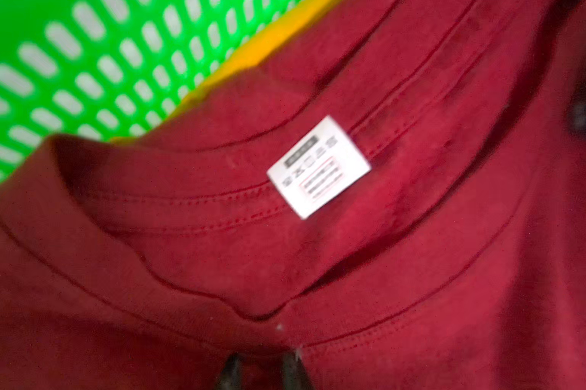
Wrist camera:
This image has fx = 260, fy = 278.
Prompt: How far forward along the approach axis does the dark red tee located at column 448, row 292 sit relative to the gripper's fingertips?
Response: 10 mm

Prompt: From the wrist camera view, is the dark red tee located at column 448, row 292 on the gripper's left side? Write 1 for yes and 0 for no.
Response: 0

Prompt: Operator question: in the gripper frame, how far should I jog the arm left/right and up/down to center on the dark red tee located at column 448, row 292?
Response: right: 67 mm; up: 24 mm

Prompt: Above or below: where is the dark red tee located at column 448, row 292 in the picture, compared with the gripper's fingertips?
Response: above

